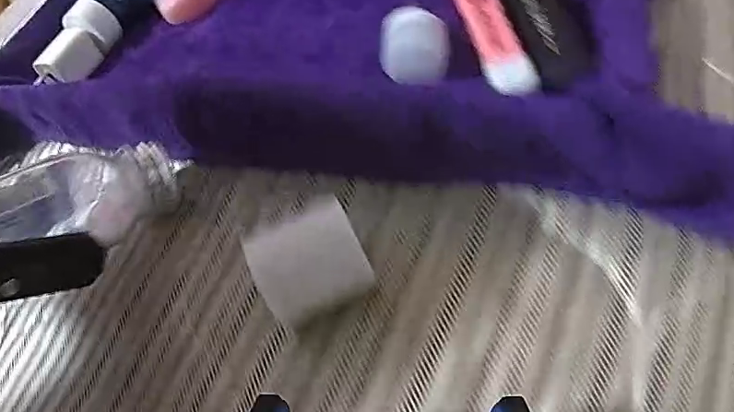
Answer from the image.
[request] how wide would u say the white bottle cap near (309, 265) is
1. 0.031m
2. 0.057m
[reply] 1
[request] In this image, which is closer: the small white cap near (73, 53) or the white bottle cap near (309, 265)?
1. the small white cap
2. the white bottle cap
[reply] 2
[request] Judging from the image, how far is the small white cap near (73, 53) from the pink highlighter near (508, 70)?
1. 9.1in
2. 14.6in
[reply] 1
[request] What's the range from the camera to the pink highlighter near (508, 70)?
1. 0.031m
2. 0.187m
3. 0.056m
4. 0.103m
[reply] 2
